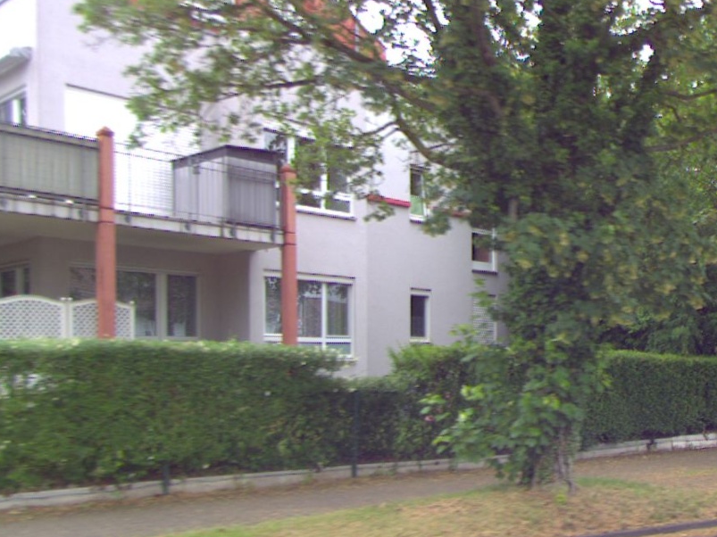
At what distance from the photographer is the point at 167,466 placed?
1044 centimetres

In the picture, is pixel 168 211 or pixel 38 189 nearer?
pixel 38 189

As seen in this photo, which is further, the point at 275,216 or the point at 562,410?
the point at 275,216

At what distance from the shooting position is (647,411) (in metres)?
15.2

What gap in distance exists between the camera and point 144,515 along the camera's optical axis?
8596mm

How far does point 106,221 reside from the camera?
45.6 feet

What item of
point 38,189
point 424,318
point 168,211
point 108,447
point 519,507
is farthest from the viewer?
point 424,318

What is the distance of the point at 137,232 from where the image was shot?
52.0 ft

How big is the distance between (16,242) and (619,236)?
432 inches

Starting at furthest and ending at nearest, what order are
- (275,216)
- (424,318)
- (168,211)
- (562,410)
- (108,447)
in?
(424,318) > (275,216) > (168,211) > (108,447) > (562,410)

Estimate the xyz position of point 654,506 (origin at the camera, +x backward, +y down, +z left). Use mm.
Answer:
(-8796, 2407, -3127)

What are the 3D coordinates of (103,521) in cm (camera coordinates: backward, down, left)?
(-841, 227, 235)

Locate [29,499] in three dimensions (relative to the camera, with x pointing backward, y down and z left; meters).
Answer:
(-9.49, 2.30, 3.35)

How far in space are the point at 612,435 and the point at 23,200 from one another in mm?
9831

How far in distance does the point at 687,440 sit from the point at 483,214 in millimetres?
8685

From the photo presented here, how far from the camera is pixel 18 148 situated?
13.3 meters

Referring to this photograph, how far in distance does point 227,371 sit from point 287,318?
16.8ft

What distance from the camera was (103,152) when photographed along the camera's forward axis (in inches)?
551

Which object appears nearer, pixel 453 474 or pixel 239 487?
pixel 239 487

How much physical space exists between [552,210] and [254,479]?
4791 mm

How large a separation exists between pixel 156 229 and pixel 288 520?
27.9ft

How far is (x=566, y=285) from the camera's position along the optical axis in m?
9.01

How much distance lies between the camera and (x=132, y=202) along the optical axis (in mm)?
16570
